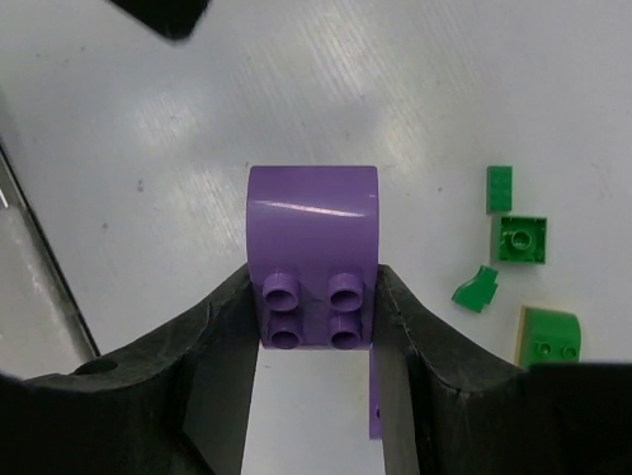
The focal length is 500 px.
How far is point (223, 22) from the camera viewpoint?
1.225ft

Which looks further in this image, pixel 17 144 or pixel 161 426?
pixel 17 144

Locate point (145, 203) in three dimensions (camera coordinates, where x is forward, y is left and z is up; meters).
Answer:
(0.381, 0.129, 0.026)

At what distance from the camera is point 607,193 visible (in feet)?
1.118

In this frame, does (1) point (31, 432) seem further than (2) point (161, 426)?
No

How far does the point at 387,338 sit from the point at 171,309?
1.023 feet

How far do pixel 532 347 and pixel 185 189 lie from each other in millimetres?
267

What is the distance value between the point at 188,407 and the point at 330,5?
0.350 metres

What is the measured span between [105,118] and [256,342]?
312mm

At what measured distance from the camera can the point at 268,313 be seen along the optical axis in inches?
5.20

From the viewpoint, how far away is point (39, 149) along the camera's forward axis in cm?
39.1

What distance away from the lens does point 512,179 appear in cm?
34.8

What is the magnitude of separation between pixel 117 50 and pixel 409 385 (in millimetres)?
393

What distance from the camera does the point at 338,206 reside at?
0.385 ft

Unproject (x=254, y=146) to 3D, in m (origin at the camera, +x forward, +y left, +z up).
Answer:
(0.371, 0.046, 0.068)

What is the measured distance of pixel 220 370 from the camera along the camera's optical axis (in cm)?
9.8

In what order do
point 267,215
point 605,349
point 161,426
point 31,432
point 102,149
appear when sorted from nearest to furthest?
point 31,432, point 161,426, point 267,215, point 605,349, point 102,149

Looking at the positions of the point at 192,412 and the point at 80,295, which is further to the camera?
the point at 80,295

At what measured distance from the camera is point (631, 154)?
1.111 ft

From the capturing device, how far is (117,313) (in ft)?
1.257

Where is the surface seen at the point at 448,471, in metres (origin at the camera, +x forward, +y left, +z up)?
(0.057, -0.015, -0.027)

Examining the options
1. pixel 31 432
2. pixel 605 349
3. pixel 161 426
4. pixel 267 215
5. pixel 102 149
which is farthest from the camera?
pixel 102 149

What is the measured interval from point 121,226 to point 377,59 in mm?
230
